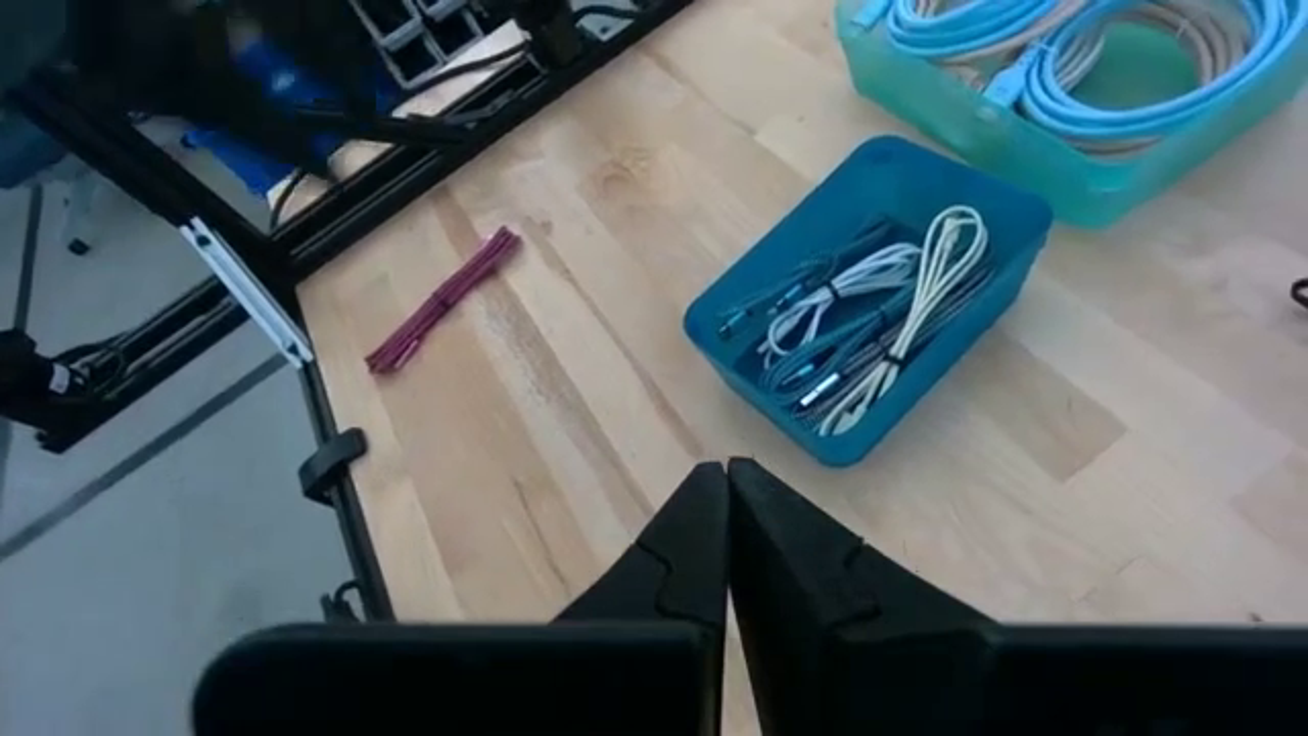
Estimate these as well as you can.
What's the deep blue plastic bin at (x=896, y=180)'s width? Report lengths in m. The real width of the deep blue plastic bin at (x=896, y=180) is roughly 0.132 m.
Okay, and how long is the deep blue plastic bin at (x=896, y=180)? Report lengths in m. The span of the deep blue plastic bin at (x=896, y=180) along its longest direction is 0.192 m.
